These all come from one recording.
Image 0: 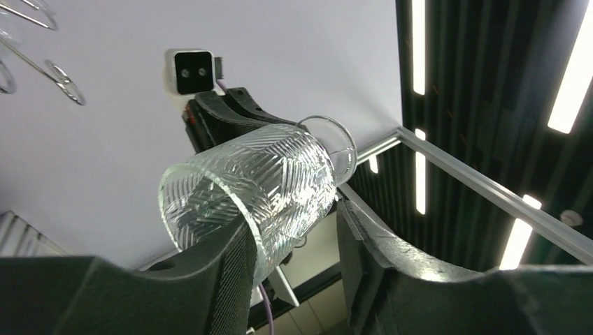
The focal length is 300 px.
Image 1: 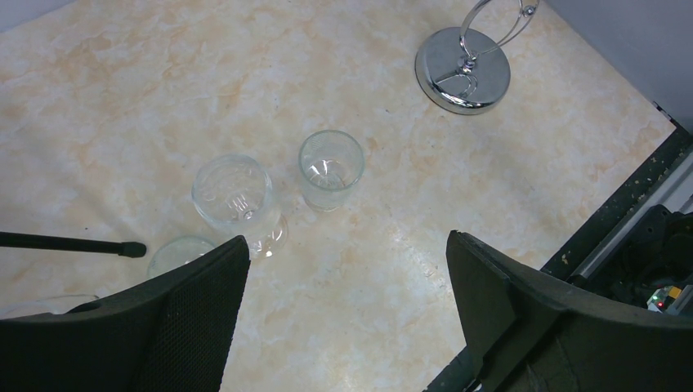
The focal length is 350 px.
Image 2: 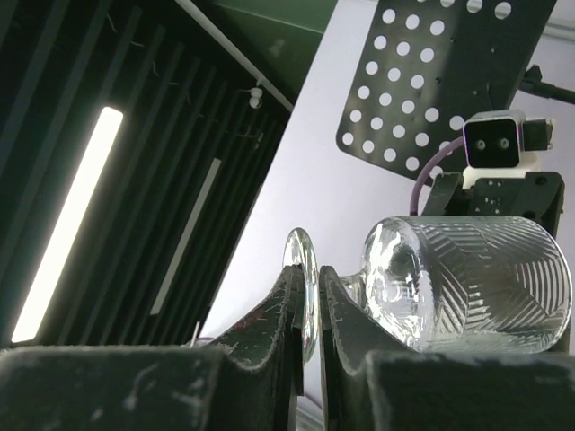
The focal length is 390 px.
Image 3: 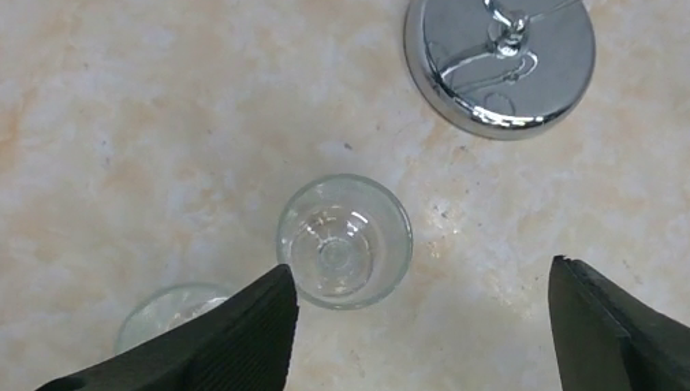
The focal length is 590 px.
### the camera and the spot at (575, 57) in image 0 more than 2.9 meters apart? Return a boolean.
False

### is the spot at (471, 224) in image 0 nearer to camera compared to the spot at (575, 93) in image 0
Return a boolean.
False

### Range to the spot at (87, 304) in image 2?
I'd estimate 2.21 meters.

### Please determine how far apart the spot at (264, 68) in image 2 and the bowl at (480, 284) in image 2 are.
~2.54 meters

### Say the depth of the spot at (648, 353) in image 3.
It's about 0.08 meters away.

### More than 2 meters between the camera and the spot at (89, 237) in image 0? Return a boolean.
False

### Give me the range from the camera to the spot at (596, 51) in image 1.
It's 0.60 meters away.

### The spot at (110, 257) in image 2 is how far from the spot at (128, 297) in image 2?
I get 0.42 meters.

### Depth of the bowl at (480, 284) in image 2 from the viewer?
I'd estimate 0.16 meters.

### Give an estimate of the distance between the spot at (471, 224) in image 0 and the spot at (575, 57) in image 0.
Straight line: 1.71 meters.

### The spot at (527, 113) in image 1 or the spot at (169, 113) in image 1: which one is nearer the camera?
The closer one is the spot at (169, 113) in image 1.

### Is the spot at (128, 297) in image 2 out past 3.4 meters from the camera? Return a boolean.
False

